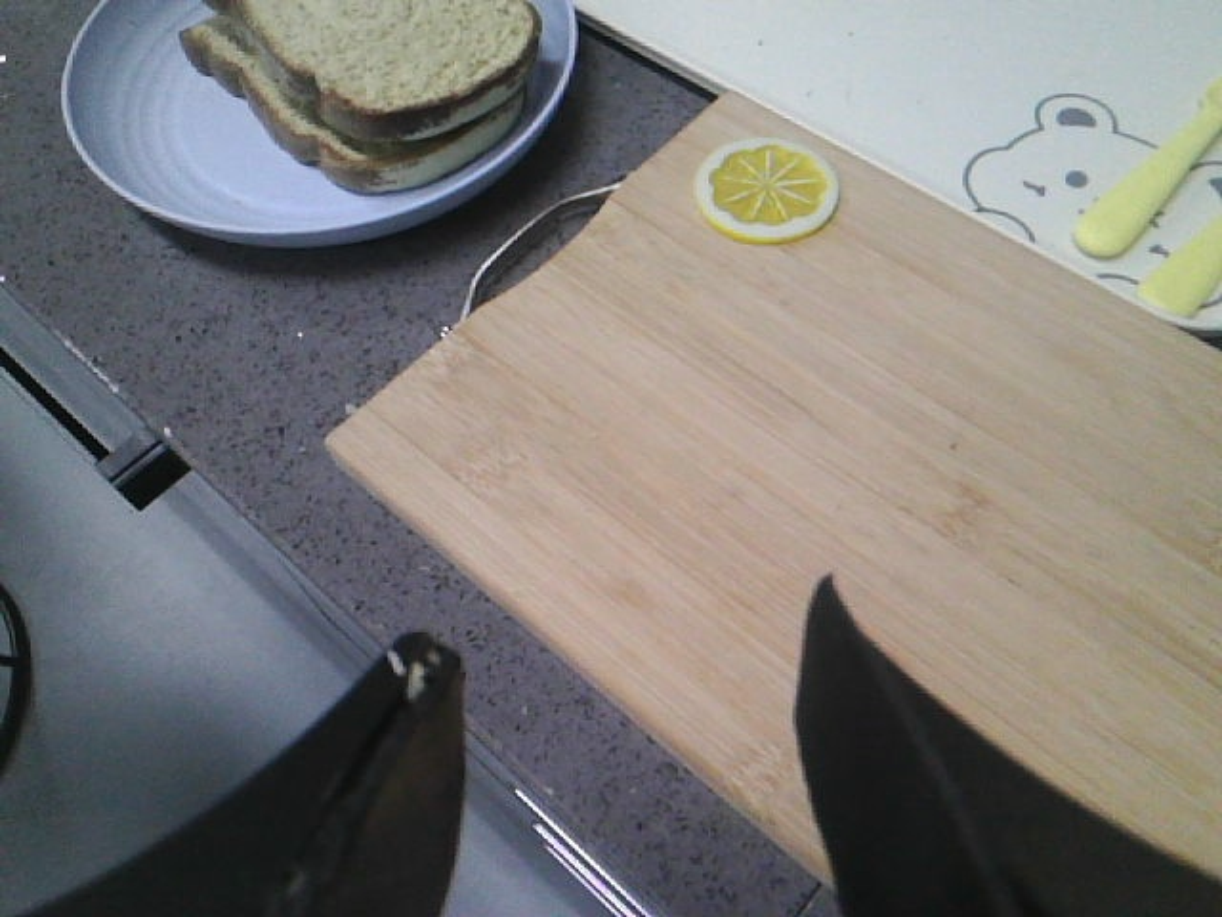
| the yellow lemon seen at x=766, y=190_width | 5.8cm |
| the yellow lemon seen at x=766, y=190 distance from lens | 38.5cm |
